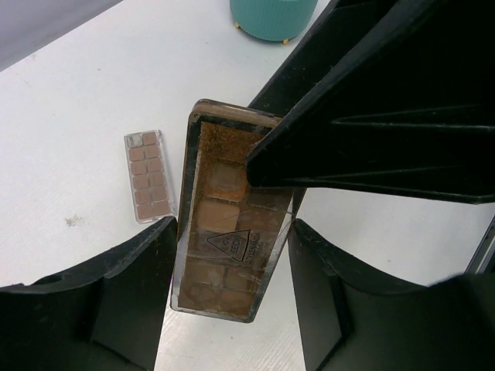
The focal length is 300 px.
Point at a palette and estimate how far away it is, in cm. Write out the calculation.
Pixel: (234, 224)
Edge pixels: (180, 206), (290, 217)
Apparent size = sqrt((290 - 180)^2 + (217 - 206)^2) = 111 px
True size ≈ 4.8 cm
Distance = focal length * true size / apparent size = 300 * 4.8 / 111 = 13.0 cm
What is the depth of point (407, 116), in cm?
8.9
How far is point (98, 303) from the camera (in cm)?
6.9
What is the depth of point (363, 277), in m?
0.08
